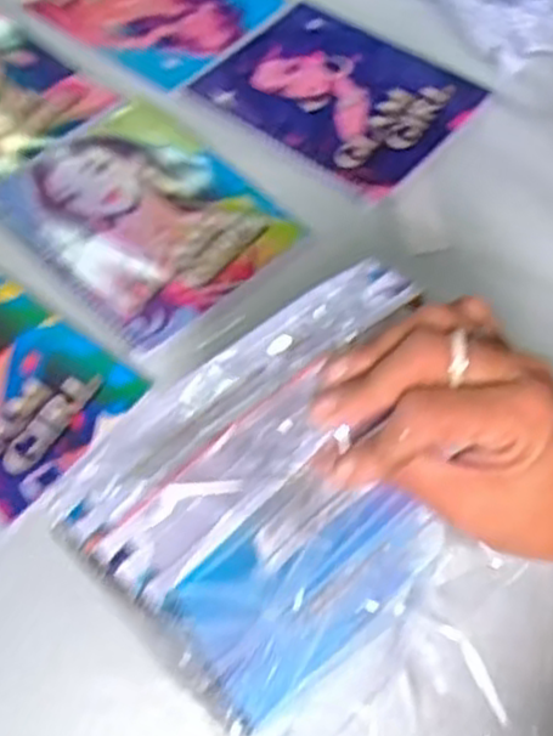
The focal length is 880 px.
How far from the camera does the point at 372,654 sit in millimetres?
457

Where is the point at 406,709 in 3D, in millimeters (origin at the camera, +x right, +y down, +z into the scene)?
(67, 176, 445)

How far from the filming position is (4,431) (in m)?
0.553

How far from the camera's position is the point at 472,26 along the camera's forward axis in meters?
0.707

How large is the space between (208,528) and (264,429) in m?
0.041

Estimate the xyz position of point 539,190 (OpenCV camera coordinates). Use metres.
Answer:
(0.192, -0.129, 0.632)

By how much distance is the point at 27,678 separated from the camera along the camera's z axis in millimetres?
472

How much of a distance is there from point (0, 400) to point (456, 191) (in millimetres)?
338

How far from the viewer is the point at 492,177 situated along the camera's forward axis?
2.085 feet

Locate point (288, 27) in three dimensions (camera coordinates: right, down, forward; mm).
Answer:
(12, -280, 738)

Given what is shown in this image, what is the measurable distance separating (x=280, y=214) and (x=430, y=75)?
17.9cm

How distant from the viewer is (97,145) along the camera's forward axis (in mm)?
684

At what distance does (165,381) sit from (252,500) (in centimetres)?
27.6

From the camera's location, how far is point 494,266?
1.969ft

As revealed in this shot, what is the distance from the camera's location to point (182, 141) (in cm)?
67.9

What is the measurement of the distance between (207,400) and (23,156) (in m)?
0.430

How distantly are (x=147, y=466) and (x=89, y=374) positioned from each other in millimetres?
272

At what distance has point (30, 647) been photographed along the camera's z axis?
18.87 inches
